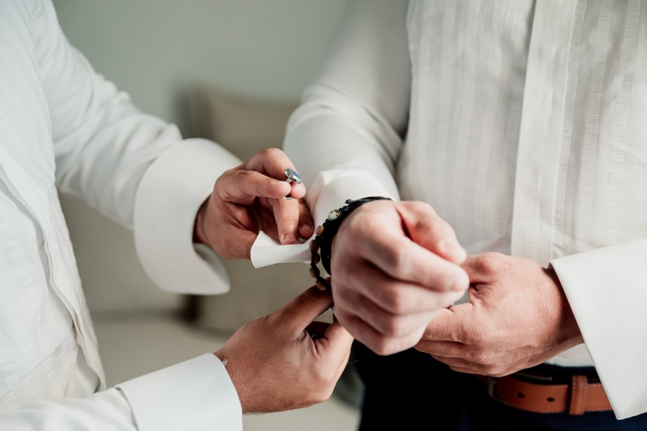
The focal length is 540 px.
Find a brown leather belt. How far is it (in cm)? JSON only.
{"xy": [549, 395], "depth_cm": 43.0}
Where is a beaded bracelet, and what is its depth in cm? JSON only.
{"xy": [328, 237], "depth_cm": 34.9}
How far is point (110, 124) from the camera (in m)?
0.531
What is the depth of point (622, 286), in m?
0.364
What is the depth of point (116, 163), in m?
0.524
